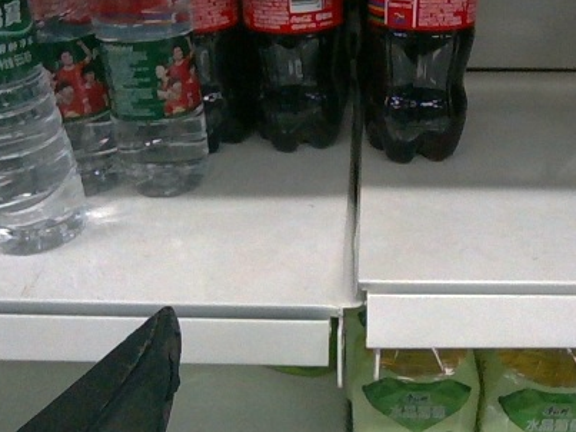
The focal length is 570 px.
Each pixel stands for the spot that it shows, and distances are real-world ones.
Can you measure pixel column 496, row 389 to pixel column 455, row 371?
3.1 cm
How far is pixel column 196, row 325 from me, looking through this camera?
33.6 cm
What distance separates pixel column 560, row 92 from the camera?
52.8 cm
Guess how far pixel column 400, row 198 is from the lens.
38.3 cm
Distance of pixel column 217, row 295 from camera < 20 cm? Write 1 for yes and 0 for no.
0
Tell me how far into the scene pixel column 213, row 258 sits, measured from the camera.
35.9 cm
